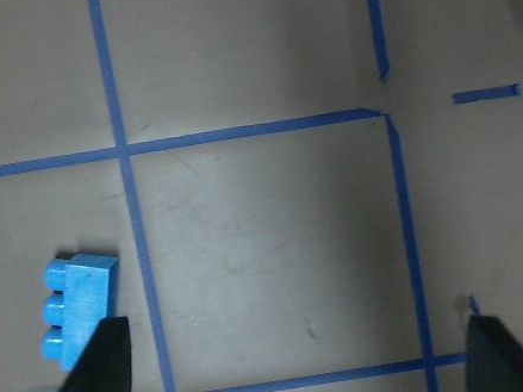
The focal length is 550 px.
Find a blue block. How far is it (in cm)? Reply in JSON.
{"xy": [82, 280], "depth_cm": 46.9}
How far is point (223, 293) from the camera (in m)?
0.50
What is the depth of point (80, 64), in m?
0.48
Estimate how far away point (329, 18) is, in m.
0.48
